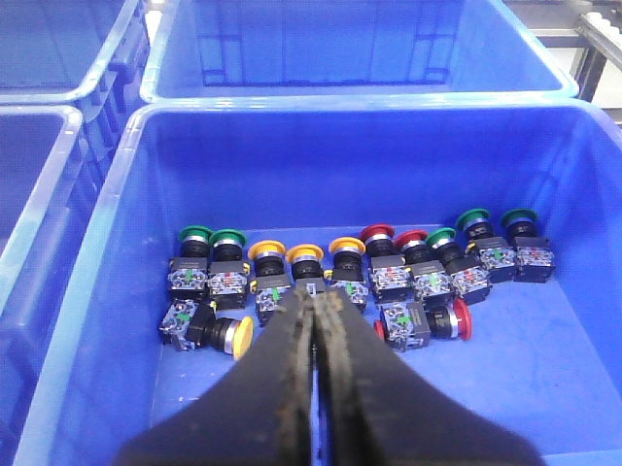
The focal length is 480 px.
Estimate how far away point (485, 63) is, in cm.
63.8
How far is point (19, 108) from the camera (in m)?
0.414
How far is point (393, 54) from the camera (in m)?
0.721
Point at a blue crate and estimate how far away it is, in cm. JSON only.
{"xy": [431, 49], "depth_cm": 72.0}
